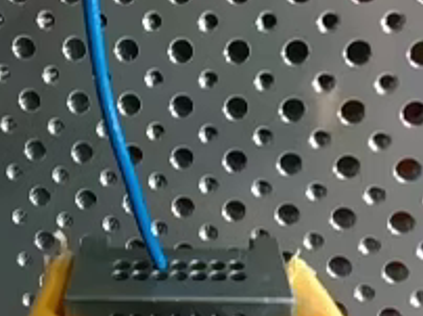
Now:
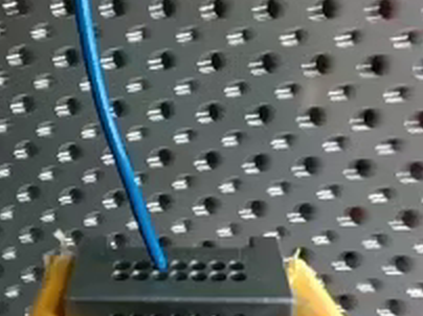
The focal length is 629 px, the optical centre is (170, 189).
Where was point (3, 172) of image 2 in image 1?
[56, 176]
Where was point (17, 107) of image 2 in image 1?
[72, 105]
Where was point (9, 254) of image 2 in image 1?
hidden
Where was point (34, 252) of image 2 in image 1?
hidden
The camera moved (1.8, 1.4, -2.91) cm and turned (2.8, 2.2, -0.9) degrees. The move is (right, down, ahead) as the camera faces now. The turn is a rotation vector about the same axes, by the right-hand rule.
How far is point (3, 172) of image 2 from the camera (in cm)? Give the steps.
Match in image 1: (56, 176)
Lens distortion: small
Without the rotation = (56, 176) rotated by (-2.8, -2.2, 0.9) degrees = (31, 205)
Disparity in y = 205 − 172 = 33 px
Pixels from centre = 205 − 189 = 16 px
Depth = (focal length × move down − pixels from centre × move ahead) ÷ disparity = (629 × 1.4 − 16 × (-2.91)) ÷ 33 = (880.6 − (-46.56)) ÷ 33 = 927.16 ÷ 33 = 28.1 cm
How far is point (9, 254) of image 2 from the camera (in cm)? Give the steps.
Match in image 1: hidden, so can't triangulate
Estimated depth ≈ 29.7 cm
